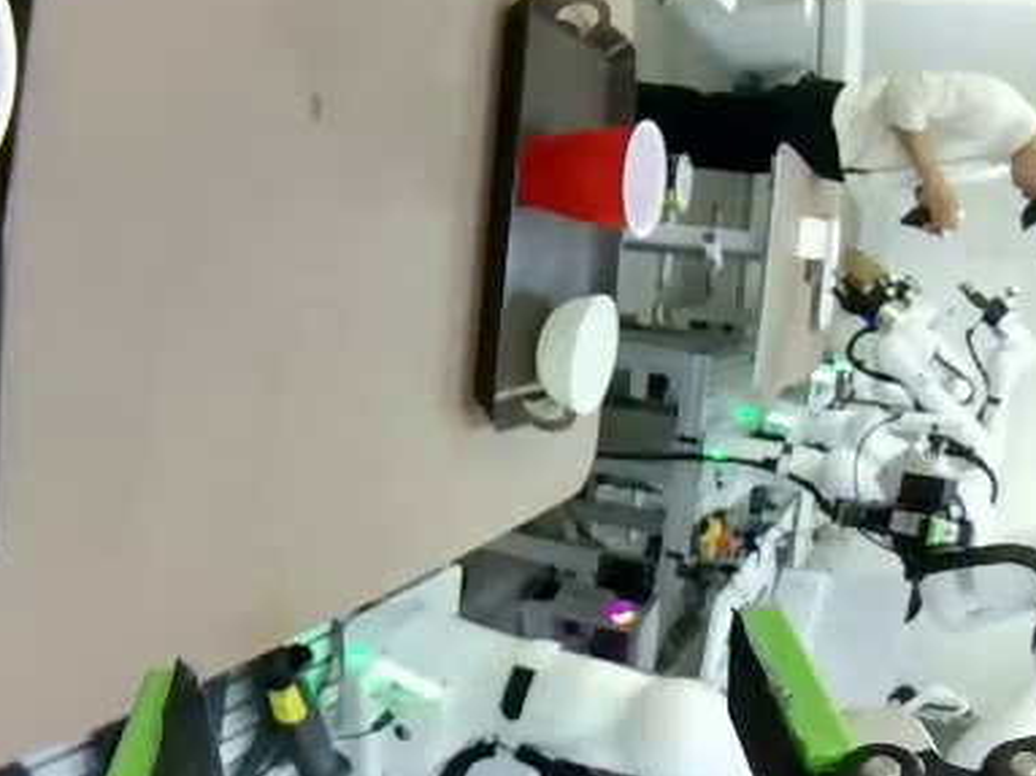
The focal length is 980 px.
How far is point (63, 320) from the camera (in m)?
0.445
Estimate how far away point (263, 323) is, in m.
0.579
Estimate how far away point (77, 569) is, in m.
0.465
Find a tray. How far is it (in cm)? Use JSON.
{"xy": [566, 74], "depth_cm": 92.2}
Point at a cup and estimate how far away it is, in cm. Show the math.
Position in the image: (596, 177)
Edges: (592, 131), (592, 223)
Apparent size = 223 − 131 = 92 px
True size ≈ 8.1 cm
Depth = focal length × true size / apparent size = 980 × 8.1 / 92 = 86.3 cm
